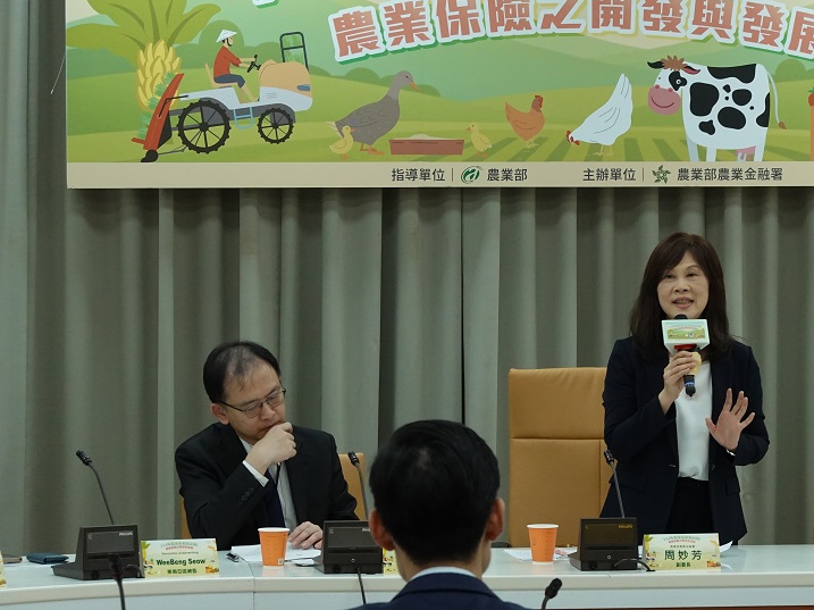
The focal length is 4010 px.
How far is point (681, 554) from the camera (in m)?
10.39
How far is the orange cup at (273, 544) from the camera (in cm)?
1047.0
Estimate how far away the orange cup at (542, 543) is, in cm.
1053.0
